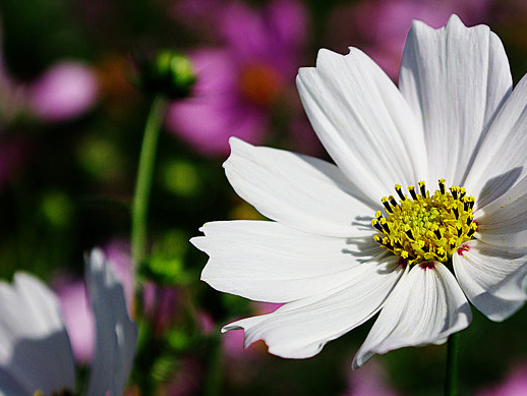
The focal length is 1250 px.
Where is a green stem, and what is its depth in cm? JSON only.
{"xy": [140, 280], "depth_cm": 21.7}
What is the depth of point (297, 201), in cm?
20.7
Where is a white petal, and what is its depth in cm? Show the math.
Pixel: (278, 260)
Endpoints: (190, 242), (381, 255)
Apparent size = √((381 − 190)² + (255 − 242)²) = 191 px
Physical size ≈ 3.0 cm
Distance from the camera = focal length × physical size ÷ apparent size = 1250 × 3.0 ÷ 191 = 19.6 cm
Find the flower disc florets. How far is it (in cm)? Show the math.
Pixel: (424, 223)
Endpoints: (375, 230), (471, 216)
Apparent size = √((471 − 375)² + (230 − 216)²) = 97 px
Physical size ≈ 1.6 cm
Distance from the camera = focal length × physical size ÷ apparent size = 1250 × 1.6 ÷ 97 = 20.6 cm
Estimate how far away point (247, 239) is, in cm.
19.7
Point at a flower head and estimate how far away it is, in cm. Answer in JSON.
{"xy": [409, 193], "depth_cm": 21.5}
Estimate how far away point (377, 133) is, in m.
0.21
